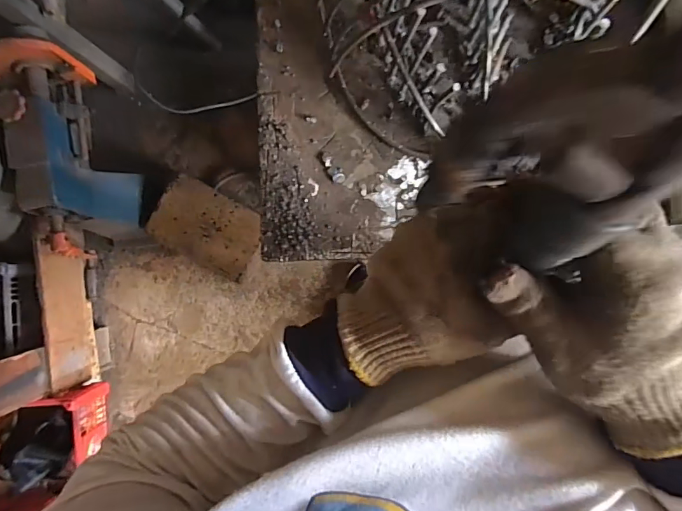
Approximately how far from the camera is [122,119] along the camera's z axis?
1.244 m

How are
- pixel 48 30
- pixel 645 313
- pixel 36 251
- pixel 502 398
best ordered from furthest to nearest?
pixel 36 251
pixel 48 30
pixel 502 398
pixel 645 313

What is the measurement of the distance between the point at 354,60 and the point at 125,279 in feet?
3.831

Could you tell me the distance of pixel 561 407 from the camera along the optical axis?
28.0 cm

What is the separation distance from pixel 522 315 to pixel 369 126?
9.31 inches

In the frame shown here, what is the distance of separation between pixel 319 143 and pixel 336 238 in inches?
3.50

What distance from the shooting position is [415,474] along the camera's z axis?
24.0 cm

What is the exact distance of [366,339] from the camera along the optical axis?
0.899 ft

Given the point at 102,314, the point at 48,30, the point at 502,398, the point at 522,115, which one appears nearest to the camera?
the point at 522,115

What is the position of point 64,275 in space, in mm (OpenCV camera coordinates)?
(-719, 52, 1119)

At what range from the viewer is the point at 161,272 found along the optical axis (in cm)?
132.2

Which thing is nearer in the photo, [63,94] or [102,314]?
[63,94]

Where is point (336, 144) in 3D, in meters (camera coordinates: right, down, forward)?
(-0.005, -0.103, 0.407)

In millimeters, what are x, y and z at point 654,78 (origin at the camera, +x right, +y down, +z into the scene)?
(94, -53, 136)

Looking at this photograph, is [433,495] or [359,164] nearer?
[433,495]

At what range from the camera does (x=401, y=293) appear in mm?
266

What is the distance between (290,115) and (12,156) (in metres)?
0.816

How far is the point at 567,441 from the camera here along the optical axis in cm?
26.6

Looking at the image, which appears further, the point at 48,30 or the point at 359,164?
the point at 48,30

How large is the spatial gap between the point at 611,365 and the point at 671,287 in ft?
0.160

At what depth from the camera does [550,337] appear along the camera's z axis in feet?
0.772

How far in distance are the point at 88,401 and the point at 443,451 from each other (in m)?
1.133

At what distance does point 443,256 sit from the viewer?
0.256m
